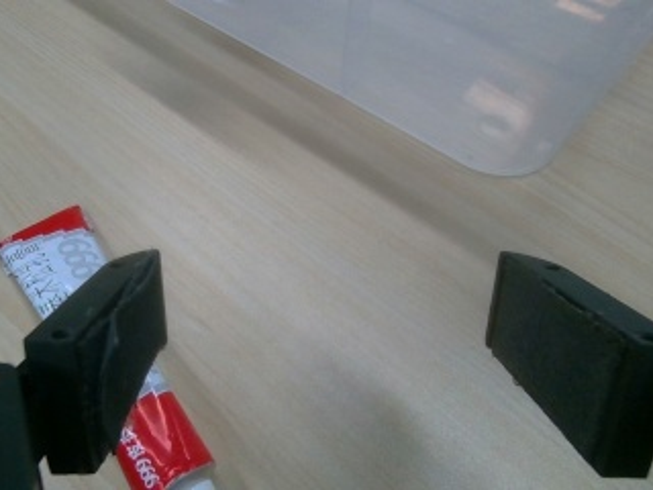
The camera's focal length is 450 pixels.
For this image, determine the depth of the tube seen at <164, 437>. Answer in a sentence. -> The camera is 11.8 cm from the tube seen at <164, 437>.
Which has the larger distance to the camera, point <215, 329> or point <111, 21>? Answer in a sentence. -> My answer is point <111, 21>.
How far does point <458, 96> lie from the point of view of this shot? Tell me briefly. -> About 21.6 cm.
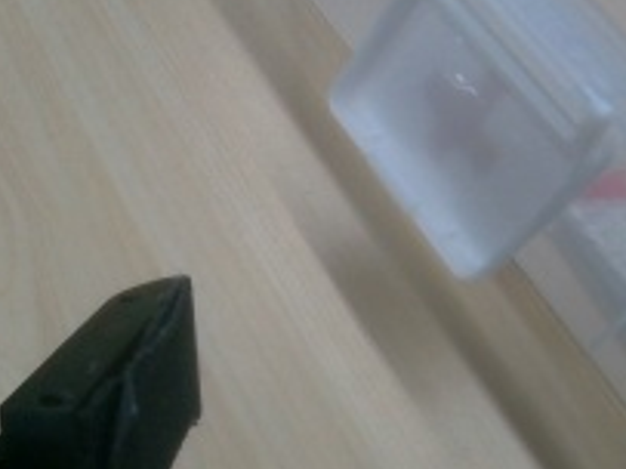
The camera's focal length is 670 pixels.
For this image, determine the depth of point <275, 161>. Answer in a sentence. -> The camera is 24.5 cm from point <275, 161>.
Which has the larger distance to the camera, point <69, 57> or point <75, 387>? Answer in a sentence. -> My answer is point <69, 57>.
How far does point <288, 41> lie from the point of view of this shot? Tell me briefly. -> About 26.8 cm.
